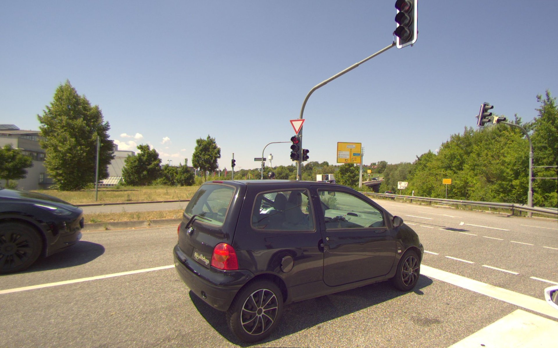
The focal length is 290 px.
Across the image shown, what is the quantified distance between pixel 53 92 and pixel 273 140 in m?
20.6

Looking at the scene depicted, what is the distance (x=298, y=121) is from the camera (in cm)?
1411

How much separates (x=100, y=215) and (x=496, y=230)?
479 inches

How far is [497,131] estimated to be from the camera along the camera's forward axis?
115ft

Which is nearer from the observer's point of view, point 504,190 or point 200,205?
point 200,205

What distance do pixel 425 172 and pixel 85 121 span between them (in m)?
43.9

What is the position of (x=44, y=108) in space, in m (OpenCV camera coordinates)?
(-18.29, -4.99, 22.06)

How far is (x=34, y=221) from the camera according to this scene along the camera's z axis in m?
4.20

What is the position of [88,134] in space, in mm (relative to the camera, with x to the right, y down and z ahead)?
(-15214, -3164, 22588)

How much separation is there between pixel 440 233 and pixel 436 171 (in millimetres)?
40003

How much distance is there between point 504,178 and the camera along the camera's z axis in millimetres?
27725

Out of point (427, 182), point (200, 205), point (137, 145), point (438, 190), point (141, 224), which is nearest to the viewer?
point (200, 205)

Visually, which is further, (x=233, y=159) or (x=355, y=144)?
(x=355, y=144)

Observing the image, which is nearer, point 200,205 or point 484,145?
point 200,205

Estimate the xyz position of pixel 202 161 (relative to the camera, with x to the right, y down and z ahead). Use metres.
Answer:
(-11.94, -2.13, 43.56)

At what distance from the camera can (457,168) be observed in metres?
39.3

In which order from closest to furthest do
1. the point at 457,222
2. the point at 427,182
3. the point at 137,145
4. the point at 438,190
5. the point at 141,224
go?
the point at 141,224 < the point at 457,222 < the point at 438,190 < the point at 137,145 < the point at 427,182

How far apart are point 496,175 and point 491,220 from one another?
63.2 ft

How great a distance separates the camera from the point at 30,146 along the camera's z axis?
226 ft

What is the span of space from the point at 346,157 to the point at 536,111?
1029 inches

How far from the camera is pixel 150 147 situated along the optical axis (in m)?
42.1

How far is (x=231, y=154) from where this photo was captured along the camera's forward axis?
886 inches

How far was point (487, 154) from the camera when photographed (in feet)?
116
